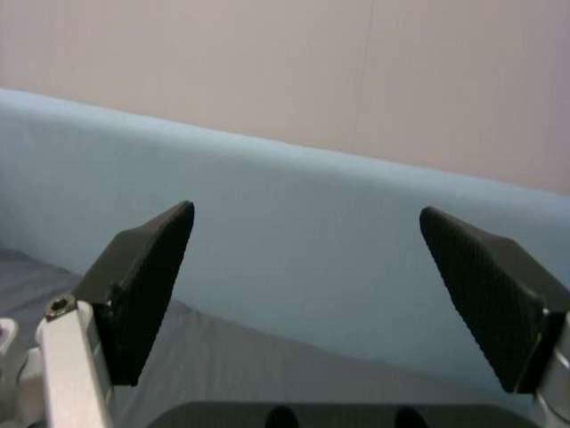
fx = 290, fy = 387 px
Looking at this photo, what's the depth of the point at [33, 117]?
(A) 958 mm (B) 465 mm (C) 1970 mm
(B)

So how far away from us is the point at [34, 140] in this picture?
(A) 973 mm (B) 468 mm
(B)

How much distance separates the camera from the point at [158, 183]?
(A) 655 mm (B) 300 mm (C) 443 mm (D) 967 mm
(C)

The point at [501, 308] further away than the point at [200, 163]?
(A) No (B) Yes
(A)

how far apart the point at [501, 308] and the point at [34, 140]
(A) 1130 mm (B) 617 mm (C) 2068 mm (D) 3784 mm
(B)

Please report the distance between the lens and the point at [70, 153].
(A) 462 mm (B) 749 mm
(A)

Does the point at [142, 155] fall at a range of less than 200 mm from the camera?
(A) No (B) Yes
(A)

Now find how far the point at [33, 117] is from the point at [70, 153].
(A) 20 mm (B) 10 mm (C) 78 mm (D) 39 mm
(C)

